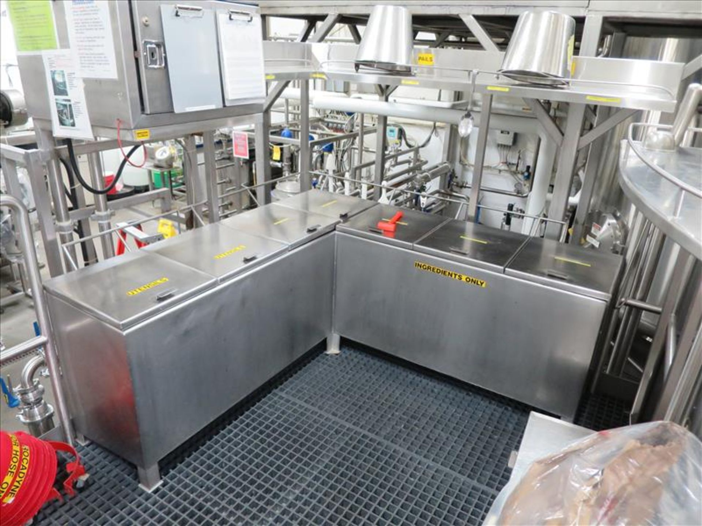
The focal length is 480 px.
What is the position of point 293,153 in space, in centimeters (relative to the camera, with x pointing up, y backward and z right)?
(146, -631, -76)

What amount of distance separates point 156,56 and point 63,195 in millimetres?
861

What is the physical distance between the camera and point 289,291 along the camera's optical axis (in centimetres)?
247

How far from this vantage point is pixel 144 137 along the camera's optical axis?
177cm

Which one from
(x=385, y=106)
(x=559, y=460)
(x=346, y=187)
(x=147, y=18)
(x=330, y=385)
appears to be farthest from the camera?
(x=346, y=187)

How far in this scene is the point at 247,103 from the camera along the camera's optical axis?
212 cm

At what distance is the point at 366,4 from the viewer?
288 cm

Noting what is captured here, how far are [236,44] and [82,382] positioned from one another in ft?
5.07

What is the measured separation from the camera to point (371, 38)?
241 centimetres

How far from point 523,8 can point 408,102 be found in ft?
8.29

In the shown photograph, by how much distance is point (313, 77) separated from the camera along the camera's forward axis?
9.47ft

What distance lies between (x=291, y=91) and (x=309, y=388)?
3.81 metres

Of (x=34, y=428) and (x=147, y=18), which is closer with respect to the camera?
(x=147, y=18)

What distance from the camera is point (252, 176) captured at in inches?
255

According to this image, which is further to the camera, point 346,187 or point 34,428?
point 346,187

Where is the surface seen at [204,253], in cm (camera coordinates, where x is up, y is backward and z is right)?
(4, -228, -70)

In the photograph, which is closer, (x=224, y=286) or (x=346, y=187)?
(x=224, y=286)

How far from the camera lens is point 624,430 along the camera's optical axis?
3.65 ft

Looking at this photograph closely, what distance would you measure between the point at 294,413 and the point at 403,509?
0.75 meters

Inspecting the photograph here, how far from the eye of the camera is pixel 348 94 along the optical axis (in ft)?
18.9

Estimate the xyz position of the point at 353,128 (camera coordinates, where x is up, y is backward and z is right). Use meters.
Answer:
(1.77, -6.25, 0.03)

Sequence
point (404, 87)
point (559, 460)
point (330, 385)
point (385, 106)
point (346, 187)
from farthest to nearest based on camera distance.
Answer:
point (404, 87), point (346, 187), point (385, 106), point (330, 385), point (559, 460)

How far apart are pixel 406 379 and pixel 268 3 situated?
108 inches
